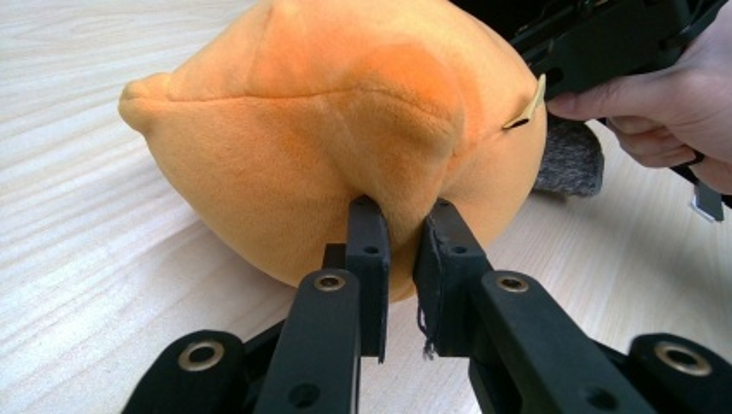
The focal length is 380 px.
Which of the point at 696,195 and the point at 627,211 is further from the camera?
the point at 696,195

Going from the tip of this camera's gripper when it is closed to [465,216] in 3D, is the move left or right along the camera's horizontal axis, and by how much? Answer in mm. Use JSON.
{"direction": "right", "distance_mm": 22}

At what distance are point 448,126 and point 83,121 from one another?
0.596 feet

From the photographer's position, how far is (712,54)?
158mm

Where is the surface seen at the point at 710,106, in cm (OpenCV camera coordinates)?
(14.8, -4.4, 16.0)

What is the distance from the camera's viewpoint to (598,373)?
50 millimetres

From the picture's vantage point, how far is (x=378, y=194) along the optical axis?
0.095m

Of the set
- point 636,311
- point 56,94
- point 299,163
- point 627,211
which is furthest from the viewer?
point 627,211

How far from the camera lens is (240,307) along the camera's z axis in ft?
0.480

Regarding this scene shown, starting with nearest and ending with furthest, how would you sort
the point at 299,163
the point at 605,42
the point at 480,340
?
the point at 480,340
the point at 299,163
the point at 605,42

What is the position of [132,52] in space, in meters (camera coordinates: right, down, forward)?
(-0.138, -0.092, 0.220)

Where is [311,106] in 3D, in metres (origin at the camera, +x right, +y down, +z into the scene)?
(-0.013, -0.025, 0.091)

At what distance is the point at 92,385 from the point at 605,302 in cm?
23.6

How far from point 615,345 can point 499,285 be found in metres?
0.166

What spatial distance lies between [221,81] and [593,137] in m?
0.207

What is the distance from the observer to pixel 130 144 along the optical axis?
179 millimetres

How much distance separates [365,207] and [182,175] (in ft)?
0.176

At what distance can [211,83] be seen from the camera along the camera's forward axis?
0.325ft

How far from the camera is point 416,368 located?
0.152 meters

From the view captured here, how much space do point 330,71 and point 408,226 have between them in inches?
1.67

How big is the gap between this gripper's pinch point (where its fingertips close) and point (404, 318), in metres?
0.066

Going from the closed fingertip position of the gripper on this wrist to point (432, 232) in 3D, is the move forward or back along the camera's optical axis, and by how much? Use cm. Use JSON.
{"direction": "back", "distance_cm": 2.6}

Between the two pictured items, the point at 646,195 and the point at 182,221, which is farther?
the point at 646,195

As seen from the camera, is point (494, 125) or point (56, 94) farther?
point (56, 94)

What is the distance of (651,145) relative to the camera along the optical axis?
19.5 cm

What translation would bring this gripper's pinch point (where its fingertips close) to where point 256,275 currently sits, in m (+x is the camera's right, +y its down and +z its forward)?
(-0.056, 0.021, 0.043)

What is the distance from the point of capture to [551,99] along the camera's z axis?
0.178 meters
